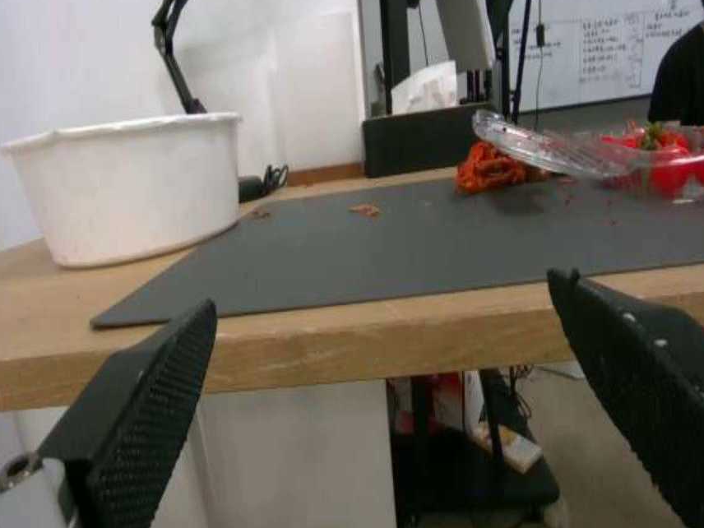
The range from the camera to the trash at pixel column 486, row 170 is 46 cm.
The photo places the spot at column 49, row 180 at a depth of 34 cm.
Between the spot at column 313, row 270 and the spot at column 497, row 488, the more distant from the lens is the spot at column 497, row 488.
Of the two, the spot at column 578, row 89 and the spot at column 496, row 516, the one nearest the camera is the spot at column 496, row 516.
